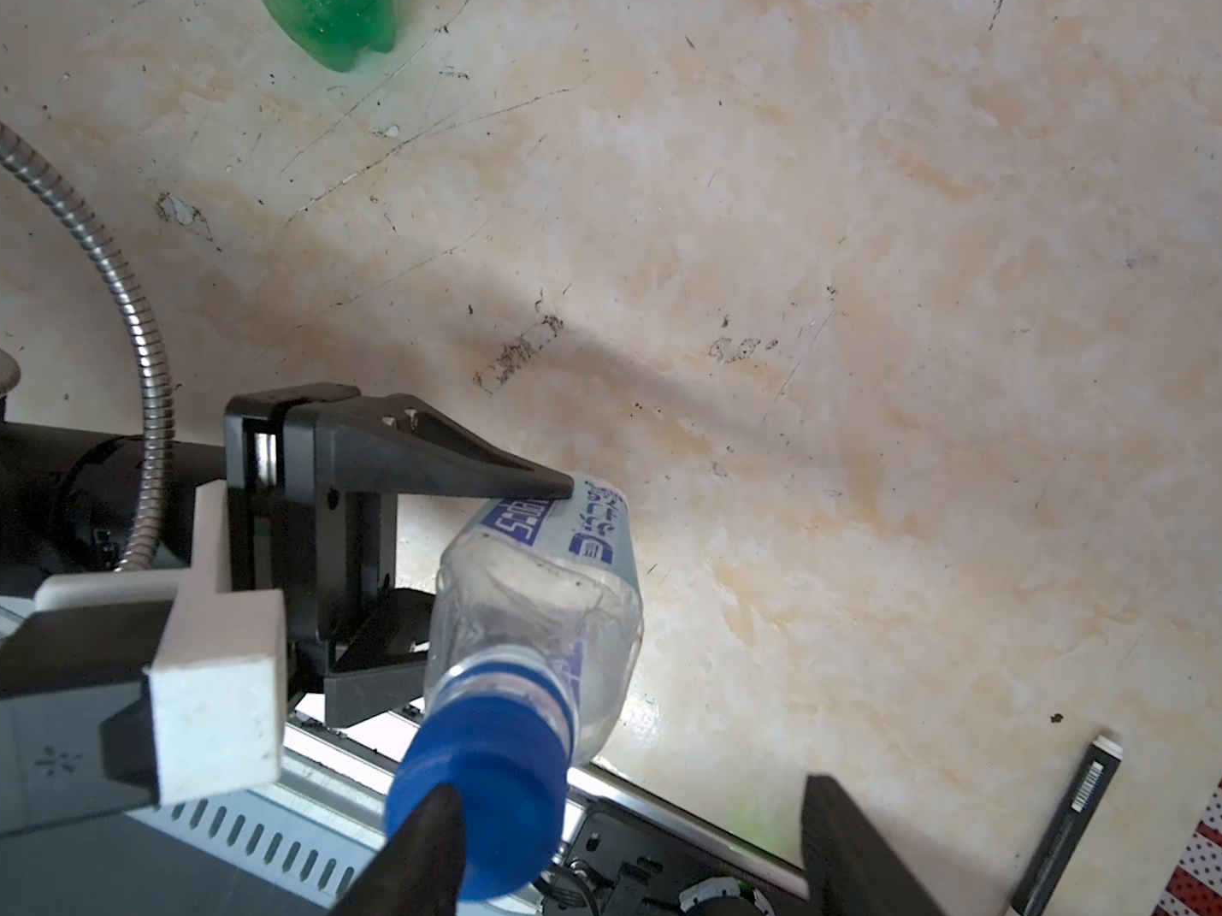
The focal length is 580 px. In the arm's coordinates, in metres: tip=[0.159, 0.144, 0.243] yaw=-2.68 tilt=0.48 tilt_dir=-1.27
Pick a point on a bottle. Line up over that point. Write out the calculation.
Bottle: pixel (536, 617)
Spot straight below the gripper: (620, 693)
Offset right in the picture ≈ -0.022 m
Offset up in the picture ≈ 0.020 m
Picture right, in the arm's axes = (cos(yaw), sin(yaw)) = (cos(-2.68), sin(-2.68)) = (-0.895, -0.445)
Picture up, in the arm's axes = (-sin(yaw), cos(yaw)) = (0.445, -0.895)
Move = offset right * picture right + offset up * picture up = -0.022 * (-0.895, -0.445) + 0.020 * (0.445, -0.895) = (0.029, -0.008) m
New position = tip + move = (0.159, 0.144) + (0.029, -0.008) = (0.188, 0.136) m
Distance to move = sqrt(0.029^2 + (-0.008)^2) = 0.030 m
Already lined up (within 0.02 m)? 0.030 >= 0.02, so no
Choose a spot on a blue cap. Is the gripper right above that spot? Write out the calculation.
Blue cap: pixel (485, 746)
Spot straight below the gripper: (620, 693)
Offset right in the picture ≈ -0.026 m
Offset up in the picture ≈ 0.010 m (measured parallel to the ground, though from here the point appears below the landing spot)
Picture right, in the arm's axes = (cos(yaw), sin(yaw)) = (cos(-2.68), sin(-2.68)) = (-0.895, -0.445)
Picture up, in the arm's axes = (-sin(yaw), cos(yaw)) = (0.445, -0.895)
Move = offset right * picture right + offset up * picture up = -0.026 * (-0.895, -0.445) + 0.010 * (0.445, -0.895) = (0.028, 0.003) m
New position = tip + move = (0.159, 0.144) + (0.028, 0.003) = (0.187, 0.147) m
Distance to move = sqrt(0.028^2 + 0.003^2) = 0.028 m
Lined up (within 0.02 m)? 0.028 >= 0.02, so no
